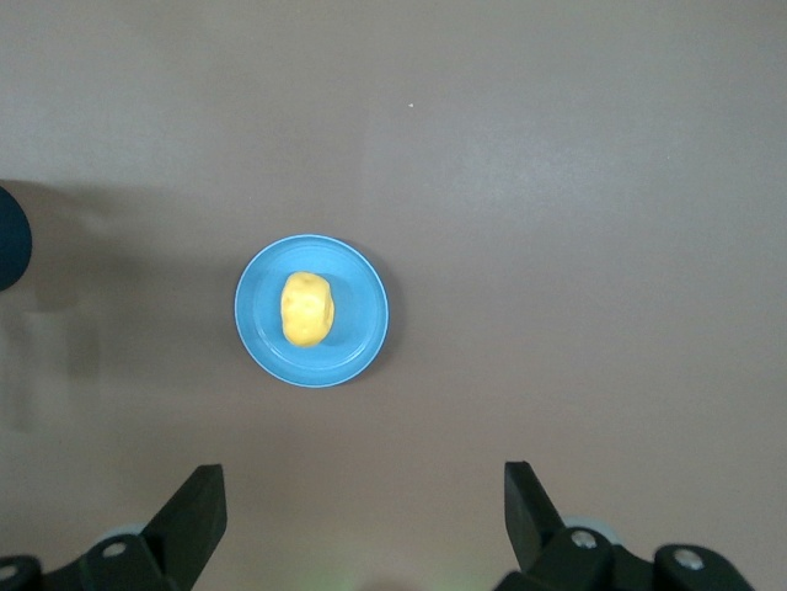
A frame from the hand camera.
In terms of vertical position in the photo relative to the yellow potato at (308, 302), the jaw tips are further down.
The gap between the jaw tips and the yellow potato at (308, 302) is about 0.41 m.
